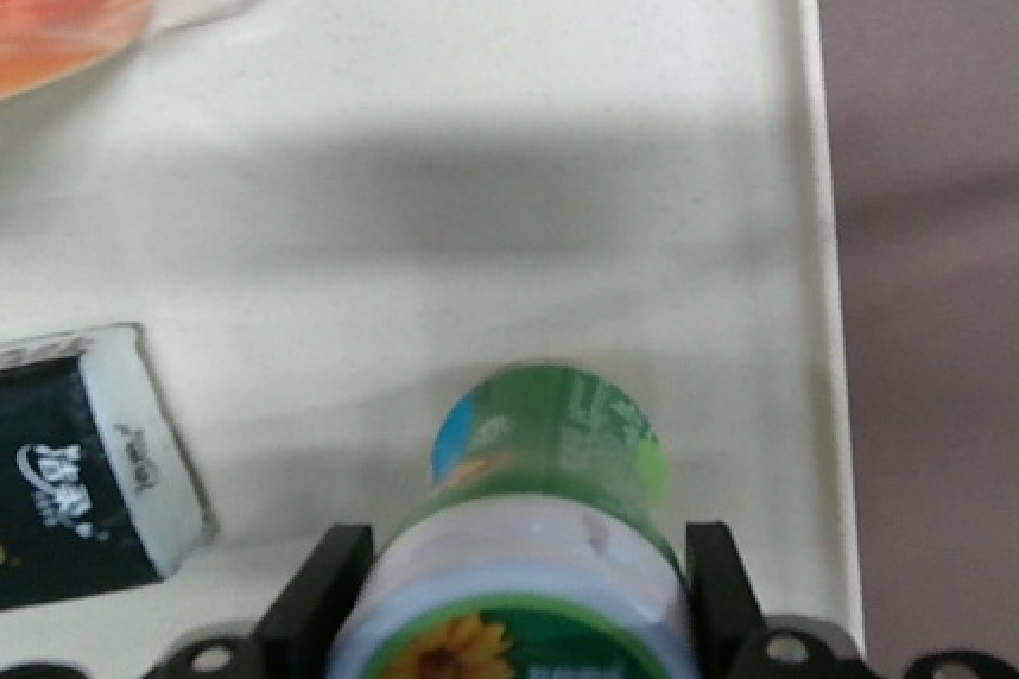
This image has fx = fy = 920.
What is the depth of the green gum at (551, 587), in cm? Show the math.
Physical span ≈ 4.4 cm
Edge pixels: (366, 587), (682, 587)
Apparent span = 682 − 366 = 316 px
Distance from the camera = focal length × physical span ÷ apparent span = 920 × 4.4 ÷ 316 = 12.8 cm
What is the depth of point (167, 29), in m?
0.19
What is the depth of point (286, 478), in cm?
21.6
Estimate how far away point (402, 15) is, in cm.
18.7
